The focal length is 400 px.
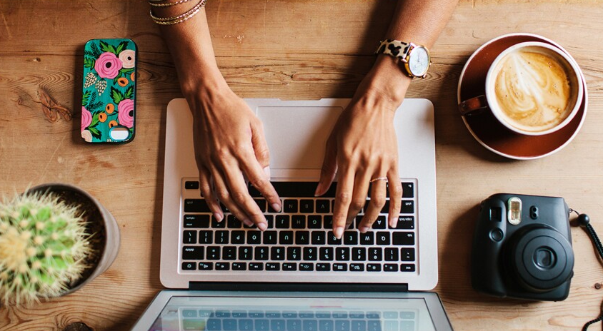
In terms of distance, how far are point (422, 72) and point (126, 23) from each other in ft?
1.77

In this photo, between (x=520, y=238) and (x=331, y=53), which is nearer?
(x=520, y=238)

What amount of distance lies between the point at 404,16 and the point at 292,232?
1.36 ft

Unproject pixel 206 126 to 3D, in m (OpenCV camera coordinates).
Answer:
(-0.16, -0.07, 0.68)

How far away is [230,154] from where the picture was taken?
0.67 m

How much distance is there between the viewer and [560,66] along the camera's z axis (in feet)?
2.13

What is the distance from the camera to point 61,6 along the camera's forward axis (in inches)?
29.5

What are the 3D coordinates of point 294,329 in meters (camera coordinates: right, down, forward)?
(-0.01, 0.25, 0.61)

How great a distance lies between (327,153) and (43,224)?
1.34 feet

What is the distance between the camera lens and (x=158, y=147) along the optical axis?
2.39ft

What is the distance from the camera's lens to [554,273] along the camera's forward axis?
617 millimetres

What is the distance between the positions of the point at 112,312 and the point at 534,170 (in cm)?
77

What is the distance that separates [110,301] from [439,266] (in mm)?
569

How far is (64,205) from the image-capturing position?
53cm

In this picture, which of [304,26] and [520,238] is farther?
[304,26]

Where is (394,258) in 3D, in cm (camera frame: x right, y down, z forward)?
(15, 15, 67)

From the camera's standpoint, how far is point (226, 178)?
2.20ft

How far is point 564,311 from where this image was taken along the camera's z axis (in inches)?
26.6

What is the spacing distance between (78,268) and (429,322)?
1.60 feet

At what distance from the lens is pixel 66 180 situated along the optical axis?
28.6 inches
